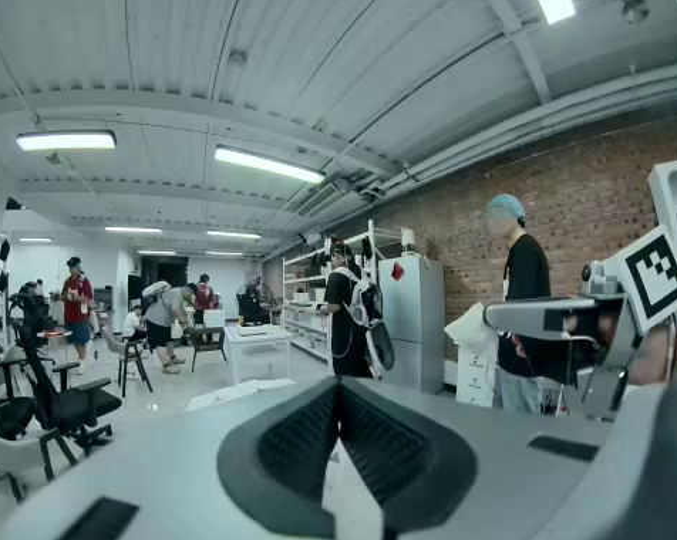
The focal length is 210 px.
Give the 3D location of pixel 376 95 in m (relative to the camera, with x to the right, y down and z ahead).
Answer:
(0.350, -1.581, 1.623)

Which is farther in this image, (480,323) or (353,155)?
(353,155)

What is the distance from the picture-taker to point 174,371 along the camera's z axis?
2.507 m

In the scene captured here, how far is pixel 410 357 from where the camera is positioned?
2007mm

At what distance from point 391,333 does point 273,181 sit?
275.6 centimetres

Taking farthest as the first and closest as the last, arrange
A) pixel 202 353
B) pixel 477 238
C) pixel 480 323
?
1. pixel 202 353
2. pixel 477 238
3. pixel 480 323

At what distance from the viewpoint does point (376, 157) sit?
2.529 m

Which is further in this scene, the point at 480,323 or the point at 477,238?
the point at 477,238

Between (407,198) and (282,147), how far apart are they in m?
1.764

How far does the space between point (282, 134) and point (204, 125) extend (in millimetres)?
883

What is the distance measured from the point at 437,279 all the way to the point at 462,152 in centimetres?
135.6

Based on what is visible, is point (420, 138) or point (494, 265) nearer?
point (494, 265)

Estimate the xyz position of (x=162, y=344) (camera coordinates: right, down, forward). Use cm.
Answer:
(-265.0, 113.4, 259.2)

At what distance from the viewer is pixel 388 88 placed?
153.9 cm

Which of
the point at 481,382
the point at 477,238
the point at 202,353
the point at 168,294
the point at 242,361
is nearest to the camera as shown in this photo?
the point at 481,382

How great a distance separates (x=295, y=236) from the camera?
5571 mm

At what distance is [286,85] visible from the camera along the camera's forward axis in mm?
1473

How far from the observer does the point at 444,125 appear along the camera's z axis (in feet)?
6.404

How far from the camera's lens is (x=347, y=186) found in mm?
3010

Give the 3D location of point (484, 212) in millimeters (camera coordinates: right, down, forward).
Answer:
(1529, -605, 1976)

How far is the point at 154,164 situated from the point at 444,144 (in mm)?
3783

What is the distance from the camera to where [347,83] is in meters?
1.483

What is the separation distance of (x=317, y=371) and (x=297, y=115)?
325.0cm
